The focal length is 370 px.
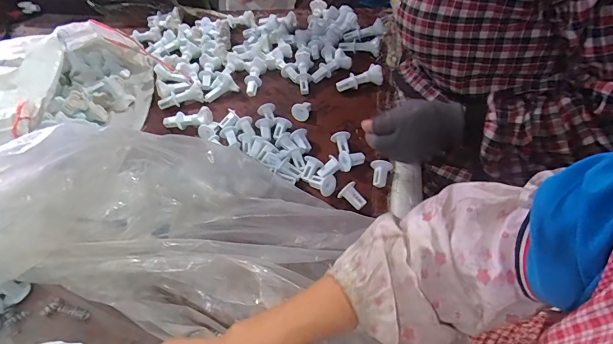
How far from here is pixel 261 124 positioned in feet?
2.07

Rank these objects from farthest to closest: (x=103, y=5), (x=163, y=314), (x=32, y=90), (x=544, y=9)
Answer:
(x=103, y=5)
(x=32, y=90)
(x=163, y=314)
(x=544, y=9)

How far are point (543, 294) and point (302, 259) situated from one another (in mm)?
243

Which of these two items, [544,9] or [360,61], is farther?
[360,61]

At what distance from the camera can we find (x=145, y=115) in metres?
0.70

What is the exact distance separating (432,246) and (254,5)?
812 mm

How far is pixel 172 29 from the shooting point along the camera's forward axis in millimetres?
843

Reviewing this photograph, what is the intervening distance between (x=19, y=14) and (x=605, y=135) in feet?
4.05

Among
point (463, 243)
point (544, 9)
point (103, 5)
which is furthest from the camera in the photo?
point (103, 5)

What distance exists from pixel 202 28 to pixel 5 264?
0.61 metres

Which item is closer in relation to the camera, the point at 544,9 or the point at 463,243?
the point at 463,243

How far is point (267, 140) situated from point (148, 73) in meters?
0.37

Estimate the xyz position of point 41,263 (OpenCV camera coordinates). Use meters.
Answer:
(-0.304, 0.106, 0.421)

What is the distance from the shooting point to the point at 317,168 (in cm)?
56.8

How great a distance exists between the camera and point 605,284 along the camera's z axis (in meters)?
0.25

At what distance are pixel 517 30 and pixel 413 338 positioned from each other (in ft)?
1.17

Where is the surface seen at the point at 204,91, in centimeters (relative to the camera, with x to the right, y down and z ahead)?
(-20.4, -16.2, 73.0)

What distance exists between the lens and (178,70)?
2.411 feet

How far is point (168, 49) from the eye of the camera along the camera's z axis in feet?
2.64

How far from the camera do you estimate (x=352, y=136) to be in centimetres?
61.5

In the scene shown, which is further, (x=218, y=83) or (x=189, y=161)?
(x=218, y=83)

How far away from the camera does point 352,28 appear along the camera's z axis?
77.8 centimetres

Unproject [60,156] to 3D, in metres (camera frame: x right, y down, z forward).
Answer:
(-0.278, -0.018, 0.415)
